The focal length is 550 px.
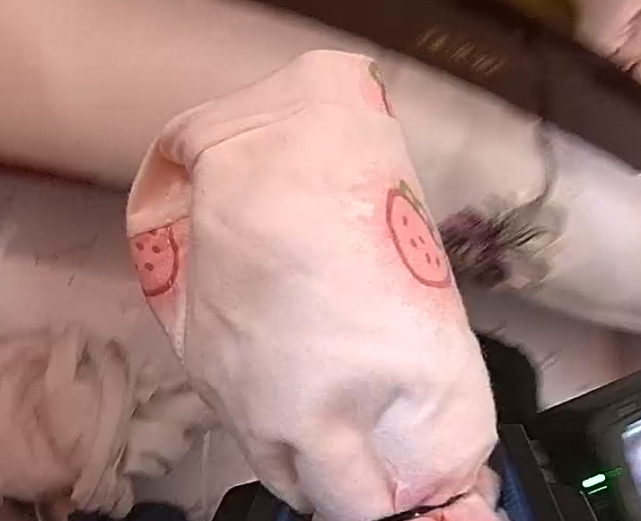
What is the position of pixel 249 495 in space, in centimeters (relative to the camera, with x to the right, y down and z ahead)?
(-1.4, 4.3, 9.6)

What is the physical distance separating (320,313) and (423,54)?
0.163 m

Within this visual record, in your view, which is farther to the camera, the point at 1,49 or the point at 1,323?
the point at 1,323

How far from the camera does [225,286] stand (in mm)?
90

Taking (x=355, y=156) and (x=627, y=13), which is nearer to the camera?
(x=355, y=156)

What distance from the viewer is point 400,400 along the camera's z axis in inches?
3.43

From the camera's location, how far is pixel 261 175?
0.090 m

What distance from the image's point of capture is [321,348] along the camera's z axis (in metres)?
0.086

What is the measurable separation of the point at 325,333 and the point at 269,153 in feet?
0.103

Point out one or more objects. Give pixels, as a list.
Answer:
- long white floral pillow (593,223)

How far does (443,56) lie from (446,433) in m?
0.173

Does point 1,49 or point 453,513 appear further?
point 1,49

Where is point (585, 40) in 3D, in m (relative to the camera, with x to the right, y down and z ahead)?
(0.107, -0.093, 0.197)

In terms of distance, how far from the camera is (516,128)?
0.765ft

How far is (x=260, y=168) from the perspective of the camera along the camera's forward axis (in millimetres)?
91

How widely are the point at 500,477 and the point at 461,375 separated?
26 mm

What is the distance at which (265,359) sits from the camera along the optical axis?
87 millimetres

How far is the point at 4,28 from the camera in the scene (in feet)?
0.561
